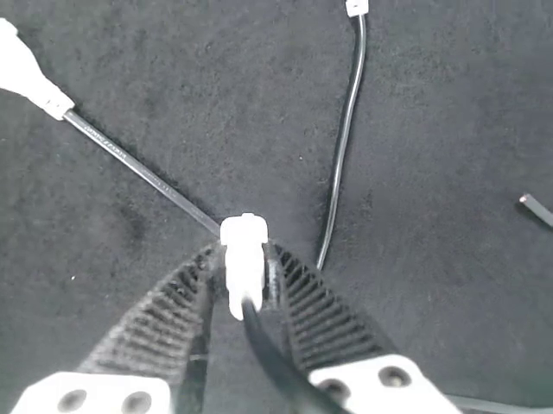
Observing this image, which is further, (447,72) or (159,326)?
(447,72)

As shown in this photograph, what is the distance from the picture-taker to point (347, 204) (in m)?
0.174

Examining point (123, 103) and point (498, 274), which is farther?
point (498, 274)

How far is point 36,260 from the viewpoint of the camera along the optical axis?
170mm

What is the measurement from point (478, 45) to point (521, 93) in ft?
0.095

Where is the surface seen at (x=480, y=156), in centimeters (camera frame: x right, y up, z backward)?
(9.3, 2.0, -17.5)

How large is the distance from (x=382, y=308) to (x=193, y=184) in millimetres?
103

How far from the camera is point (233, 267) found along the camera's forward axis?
0.381ft

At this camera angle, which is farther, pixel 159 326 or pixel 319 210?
pixel 319 210

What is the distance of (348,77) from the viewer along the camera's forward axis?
16.7 centimetres

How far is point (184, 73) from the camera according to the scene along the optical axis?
163 millimetres

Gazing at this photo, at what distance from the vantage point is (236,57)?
163 mm

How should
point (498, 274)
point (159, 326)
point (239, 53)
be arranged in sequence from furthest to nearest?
point (498, 274) → point (239, 53) → point (159, 326)

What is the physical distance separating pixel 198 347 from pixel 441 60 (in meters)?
0.152

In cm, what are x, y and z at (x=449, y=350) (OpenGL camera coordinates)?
(8.4, -7.1, -18.7)

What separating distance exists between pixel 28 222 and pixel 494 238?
0.206 meters

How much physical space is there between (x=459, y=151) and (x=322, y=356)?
12.9 cm

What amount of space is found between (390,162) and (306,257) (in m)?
0.056

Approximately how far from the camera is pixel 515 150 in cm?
17.6

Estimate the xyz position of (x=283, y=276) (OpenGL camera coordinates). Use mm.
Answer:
(3, -21, -109)

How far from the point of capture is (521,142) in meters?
0.175

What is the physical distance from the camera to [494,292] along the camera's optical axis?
0.184 metres

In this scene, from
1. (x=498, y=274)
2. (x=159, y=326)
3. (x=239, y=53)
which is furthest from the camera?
(x=498, y=274)
